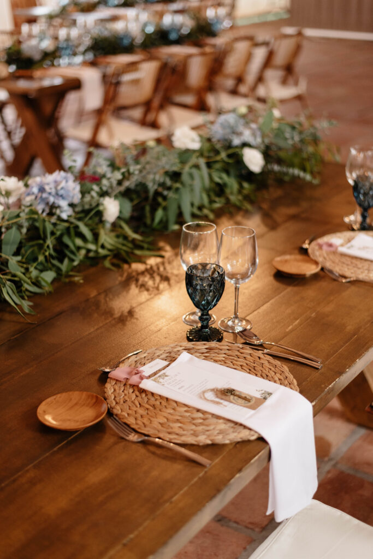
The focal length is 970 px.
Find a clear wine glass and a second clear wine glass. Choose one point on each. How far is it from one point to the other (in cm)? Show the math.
Clear wine glass: at (198, 253), depth ~ 197.4 cm
Second clear wine glass: at (237, 267), depth ~ 191.1 cm
Difference in the image plane ~ 8.4 cm
Depth difference = 197.4 - 191.1 = 6.3 cm
Distance = sqrt(difference in the image plane**2 + depth difference**2) = sqrt(8.4**2 + 6.3**2) = 10.5 cm
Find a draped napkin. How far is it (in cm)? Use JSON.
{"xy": [264, 420], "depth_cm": 160.2}
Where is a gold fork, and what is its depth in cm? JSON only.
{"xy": [146, 439], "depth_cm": 159.2}
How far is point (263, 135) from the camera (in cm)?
294.8
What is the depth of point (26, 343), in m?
1.923
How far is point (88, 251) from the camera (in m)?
2.340
